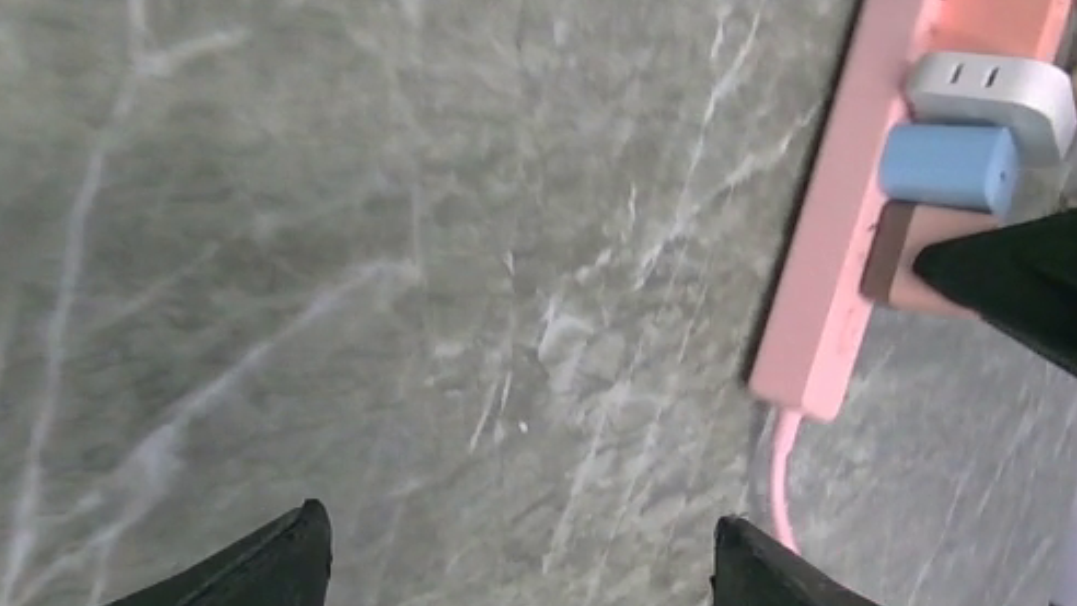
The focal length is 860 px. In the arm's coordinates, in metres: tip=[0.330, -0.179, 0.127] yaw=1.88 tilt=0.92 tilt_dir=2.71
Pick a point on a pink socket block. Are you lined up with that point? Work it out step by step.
Pink socket block: pixel (929, 3)
Going straight down, the gripper lands at: (252, 412)
Offset right in the picture ≈ 0.275 m
Offset up in the picture ≈ 0.137 m
Picture right, in the arm's axes = (cos(yaw), sin(yaw)) = (cos(1.88), sin(1.88)) = (-0.304, 0.953)
Picture up, in the arm's axes = (-sin(yaw), cos(yaw)) = (-0.953, -0.304)
Move = offset right × picture right + offset up × picture up = 0.275 × (-0.304, 0.953) + 0.137 × (-0.953, -0.304) = (-0.214, 0.220) m
Target = tip + move = (0.330, -0.179) + (-0.214, 0.220) = (0.116, 0.041) m
Length of the move = √((-0.214)² + 0.220²) = 0.307 m
Lined up (within 0.02 m)? 0.307 ≥ 0.02, so no
